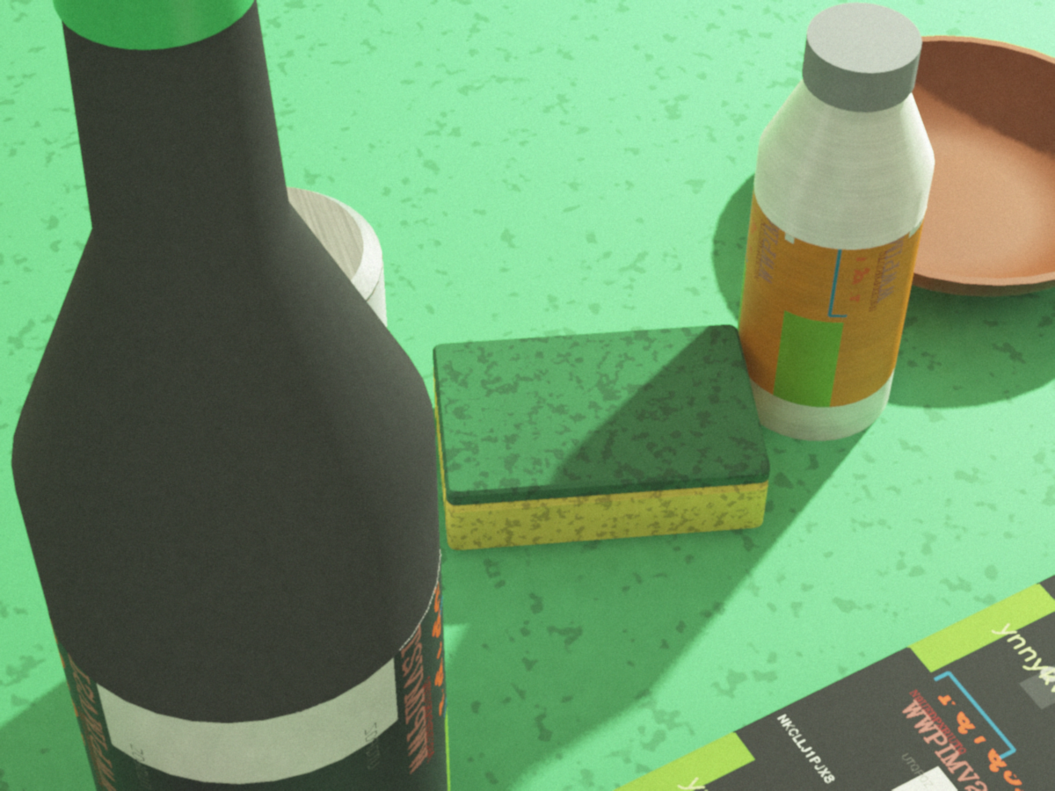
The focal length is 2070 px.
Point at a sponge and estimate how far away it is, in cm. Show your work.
Position in the image: (598, 437)
Edge pixels: (594, 333), (609, 538)
Span in the image = √((609 − 594)² + (538 − 333)²) = 206 px
Real span ≈ 6.3 cm
Distance = focal length × real span ÷ span in the image = 2070 × 6.3 ÷ 206 = 63.3 cm
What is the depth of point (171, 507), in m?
0.34
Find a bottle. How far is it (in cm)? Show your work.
Position in the image: (836, 227)
Edge pixels: (751, 205), (919, 236)
Span in the image = √((919 − 751)² + (236 − 205)²) = 171 px
Real span ≈ 4.7 cm
Distance = focal length × real span ÷ span in the image = 2070 × 4.7 ÷ 171 = 56.9 cm
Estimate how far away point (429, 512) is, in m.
0.38
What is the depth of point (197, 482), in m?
0.34
